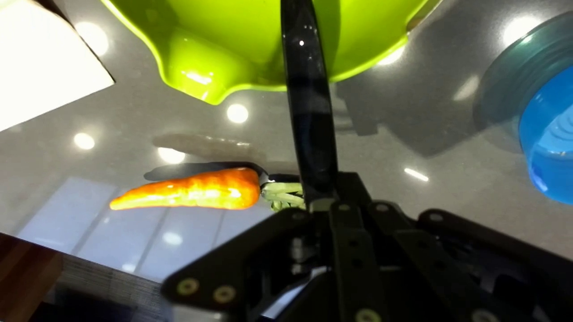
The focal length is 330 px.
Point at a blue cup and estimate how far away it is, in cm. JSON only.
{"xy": [546, 122], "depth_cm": 22.7}
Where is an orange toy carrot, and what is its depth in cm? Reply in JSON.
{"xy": [225, 189], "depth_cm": 30.4}
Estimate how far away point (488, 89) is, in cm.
25.8
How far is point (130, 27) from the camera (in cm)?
16.1
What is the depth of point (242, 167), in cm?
32.7
